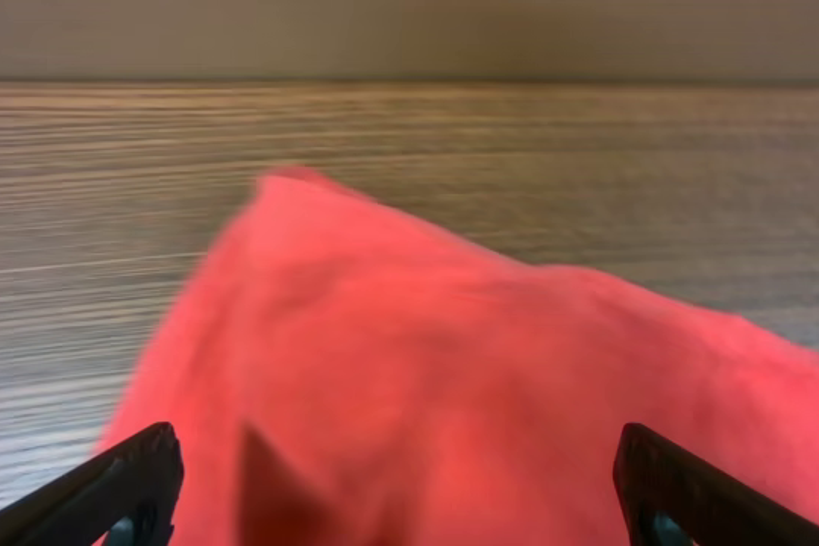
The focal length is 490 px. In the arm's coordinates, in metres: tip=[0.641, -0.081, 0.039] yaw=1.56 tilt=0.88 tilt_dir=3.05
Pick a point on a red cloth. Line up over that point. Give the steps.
Red cloth: pixel (396, 378)
Spot straight below the gripper: (381, 460)
Gap right in the image ≈ 0.003 m
Gap up in the image ≈ 0.023 m
Image right, in the arm's axes = (cos(yaw), sin(yaw)) = (cos(1.56), sin(1.56)) = (0.011, 1.000)
Image up, in the arm's axes = (-sin(yaw), cos(yaw)) = (-1.000, 0.011)
Move = gap right · image right + gap up · image up = 0.003 · (0.011, 1.000) + 0.023 · (-1.000, 0.011) = (-0.023, 0.003) m
Goal = tip + move = (0.641, -0.081) + (-0.023, 0.003) = (0.618, -0.078) m
Length of the move = √((-0.023)² + 0.003²) = 0.023 m
Lined up before moving (within 0.02 m)? 0.023 ≥ 0.02, so no
